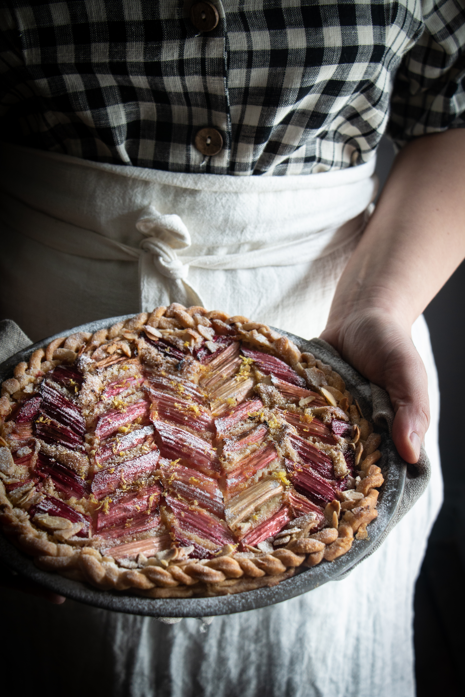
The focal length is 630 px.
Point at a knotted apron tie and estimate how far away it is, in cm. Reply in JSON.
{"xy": [164, 255], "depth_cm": 52.1}
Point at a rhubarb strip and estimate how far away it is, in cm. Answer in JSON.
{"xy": [124, 473], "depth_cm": 42.4}
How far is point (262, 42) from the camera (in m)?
0.462
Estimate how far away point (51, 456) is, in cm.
43.3
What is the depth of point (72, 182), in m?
0.527
